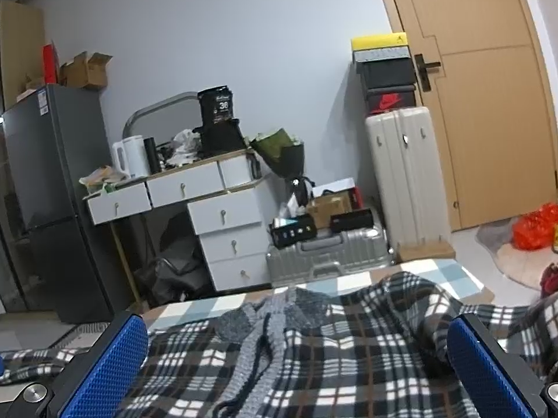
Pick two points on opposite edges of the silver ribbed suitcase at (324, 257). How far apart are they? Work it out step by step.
Actual size ≈ 45.3 cm
Opposite edges: (269, 271), (387, 242)
Size in the image = sqrt((387 - 269)^2 + (271 - 242)^2) = 122 px
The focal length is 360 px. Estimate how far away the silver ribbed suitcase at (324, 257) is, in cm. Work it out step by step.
Distance from the camera = focal length * actual size / size in the image = 360 * 45.3 / 122 = 133.7 cm
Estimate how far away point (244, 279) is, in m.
1.621
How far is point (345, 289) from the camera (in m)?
0.622
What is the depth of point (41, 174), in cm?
158.6
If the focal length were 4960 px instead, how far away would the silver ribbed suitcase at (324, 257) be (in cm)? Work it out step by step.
Distance from the camera = focal length * actual size / size in the image = 4960 * 45.3 / 122 = 1841.7 cm
